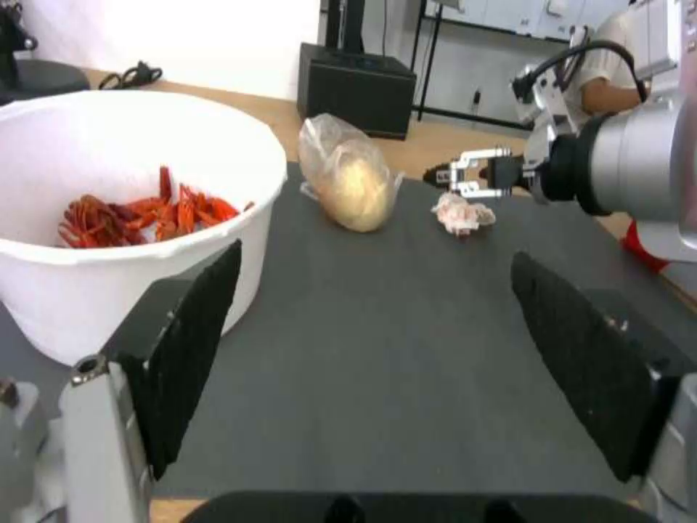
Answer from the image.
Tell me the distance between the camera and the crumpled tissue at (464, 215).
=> 17.8 inches
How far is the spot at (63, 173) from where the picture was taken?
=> 12.4 inches
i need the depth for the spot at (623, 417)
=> 3.1 inches
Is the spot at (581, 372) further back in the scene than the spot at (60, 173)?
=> nope
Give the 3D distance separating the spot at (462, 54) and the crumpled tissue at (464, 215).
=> 128.5 inches
